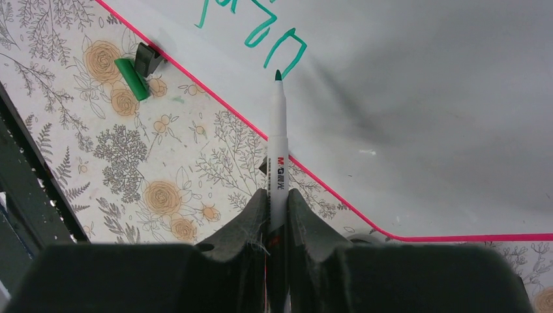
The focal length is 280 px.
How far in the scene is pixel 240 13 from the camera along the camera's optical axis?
0.531ft

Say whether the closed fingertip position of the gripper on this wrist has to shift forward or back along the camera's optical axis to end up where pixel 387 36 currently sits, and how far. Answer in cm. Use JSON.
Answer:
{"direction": "back", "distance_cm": 2.3}

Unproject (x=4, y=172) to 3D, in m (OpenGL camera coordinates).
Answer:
(-0.305, -0.014, -0.310)

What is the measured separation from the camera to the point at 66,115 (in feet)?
0.95

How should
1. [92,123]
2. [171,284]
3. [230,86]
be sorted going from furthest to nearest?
1. [92,123]
2. [230,86]
3. [171,284]

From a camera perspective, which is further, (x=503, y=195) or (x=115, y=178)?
(x=115, y=178)

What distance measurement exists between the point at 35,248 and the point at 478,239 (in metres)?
0.45

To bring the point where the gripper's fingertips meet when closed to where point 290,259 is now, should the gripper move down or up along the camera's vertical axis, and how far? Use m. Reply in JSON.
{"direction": "down", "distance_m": 0.019}

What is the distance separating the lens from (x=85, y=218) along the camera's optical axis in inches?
12.53

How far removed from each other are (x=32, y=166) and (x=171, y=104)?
178mm

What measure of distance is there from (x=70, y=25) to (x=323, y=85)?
0.26m

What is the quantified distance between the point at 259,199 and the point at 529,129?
12.1 centimetres

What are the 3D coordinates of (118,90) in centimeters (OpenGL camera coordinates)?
(-16.0, 6.8, -27.9)

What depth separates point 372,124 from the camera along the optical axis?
0.17 meters

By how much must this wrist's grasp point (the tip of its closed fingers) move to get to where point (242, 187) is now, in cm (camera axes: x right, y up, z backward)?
(-3.8, -1.1, -14.5)

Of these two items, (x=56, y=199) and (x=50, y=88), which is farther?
(x=56, y=199)

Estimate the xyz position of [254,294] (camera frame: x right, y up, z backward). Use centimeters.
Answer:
(-0.7, -3.6, -7.4)

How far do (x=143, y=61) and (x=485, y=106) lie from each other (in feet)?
0.80

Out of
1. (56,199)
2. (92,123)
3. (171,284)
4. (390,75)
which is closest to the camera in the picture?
(171,284)

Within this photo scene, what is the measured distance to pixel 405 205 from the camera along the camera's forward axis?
8.33 inches

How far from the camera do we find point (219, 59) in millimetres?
206

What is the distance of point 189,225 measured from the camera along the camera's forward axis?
0.31 meters

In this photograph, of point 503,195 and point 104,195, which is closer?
point 503,195

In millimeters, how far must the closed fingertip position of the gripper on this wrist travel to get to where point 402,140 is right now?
81

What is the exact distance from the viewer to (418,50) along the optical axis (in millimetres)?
123

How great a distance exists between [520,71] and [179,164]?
0.897ft

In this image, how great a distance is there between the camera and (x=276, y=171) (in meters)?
0.13
